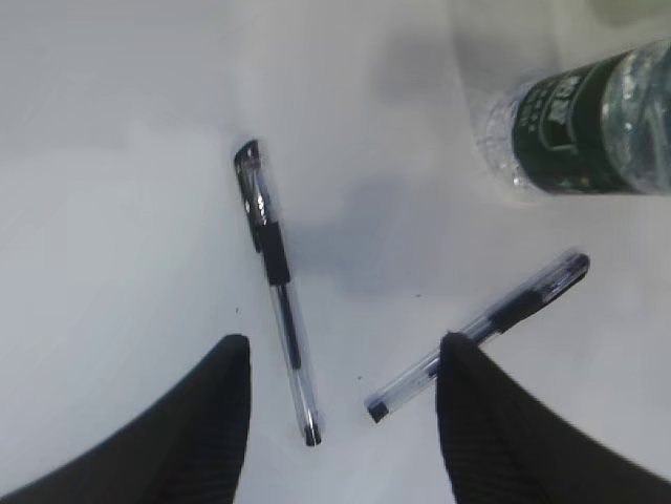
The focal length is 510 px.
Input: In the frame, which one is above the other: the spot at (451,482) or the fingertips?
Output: the fingertips
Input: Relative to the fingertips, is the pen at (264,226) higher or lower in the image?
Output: higher
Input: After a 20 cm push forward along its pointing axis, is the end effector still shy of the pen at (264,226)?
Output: no
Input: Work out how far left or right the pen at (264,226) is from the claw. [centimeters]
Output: left 3.6 cm
